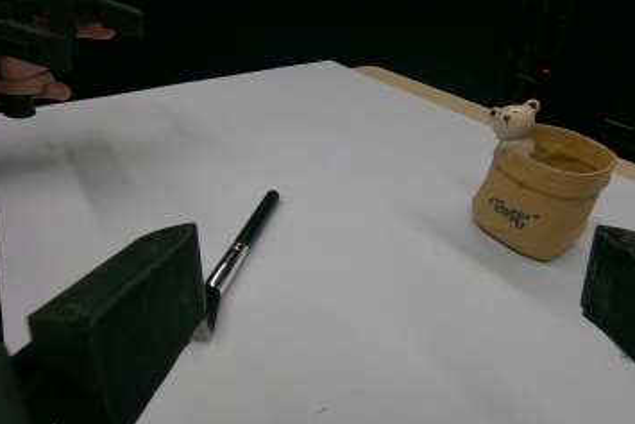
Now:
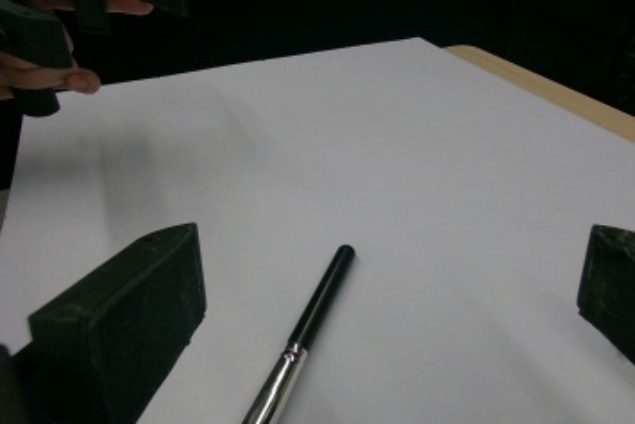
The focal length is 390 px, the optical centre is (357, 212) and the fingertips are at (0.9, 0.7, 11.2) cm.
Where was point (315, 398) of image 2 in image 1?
[256, 279]
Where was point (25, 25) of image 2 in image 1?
[43, 41]
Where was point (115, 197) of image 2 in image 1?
[88, 180]
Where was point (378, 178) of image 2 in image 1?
[296, 155]
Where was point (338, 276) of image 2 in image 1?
[267, 208]
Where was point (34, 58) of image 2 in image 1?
[46, 63]
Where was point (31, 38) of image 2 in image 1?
[46, 50]
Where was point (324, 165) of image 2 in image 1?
[255, 149]
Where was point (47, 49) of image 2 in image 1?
[56, 56]
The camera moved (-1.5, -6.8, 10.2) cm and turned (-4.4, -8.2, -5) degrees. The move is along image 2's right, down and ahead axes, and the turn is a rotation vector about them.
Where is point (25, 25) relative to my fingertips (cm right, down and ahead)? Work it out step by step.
In image 1: (43, 41)
Lens distortion: small
Corrected for the turn = (43, 41) rotated by (4.4, 8.2, 5) degrees = (132, -1)
Parallax in x = 132 - 25 = 107 px
Pixels from centre = 132 - 357 = -225 px
Depth = (focal length * move right - pixels from centre * move ahead) / parallax = (390 * (-1.5) - (-225) * 10.2) / 107 = (-585 - (-2295)) / 107 = 1710 / 107 = 16.0 cm
Right of the camera = (x - centre x) * depth / focal length = (25 - 357) * 16.0 / 390 = -13.6 cm
Down from the camera = (y - centre y) * depth / focal length = (25 - 212) * 16.0 / 390 = -7.7 cm
From the fingertips = (right, down, depth) - fingertips = (-13.6, -7.7, 16.0) - (0.9, 0.7, 11.2) = (-14.5, -8.4, 4.8) cm
Would the fingertips close on that exact spot? no
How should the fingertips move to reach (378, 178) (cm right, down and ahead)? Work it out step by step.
In image 1: (296, 155)
Lens distortion: small
Corrected for the turn = (296, 155) rotated by (4.4, 8.2, 5) degrees = (358, 122)
Parallax in y = 122 - 178 = -56 px
Pixels from centre = 122 - 212 = -90 px
Depth = (focal length * move down - pixels from centre * move ahead) / parallax = (390 * (-6.8) - (-90) * 10.2) / (-56) = (-2652 - (-918)) / (-56) = -1734 / (-56) = 31.0 cm
Right of the camera = (x - centre x) * depth / focal length = (378 - 357) * 31.0 / 390 = 1.7 cm
Down from the camera = (y - centre y) * depth / focal length = (178 - 212) * 31.0 / 390 = -2.7 cm
From the fingertips = (right, down, depth) - fingertips = (1.7, -2.7, 31.0) - (0.9, 0.7, 11.2) = (0.8, -3.4, 19.8) cm
Would the fingertips close on that exact spot? no
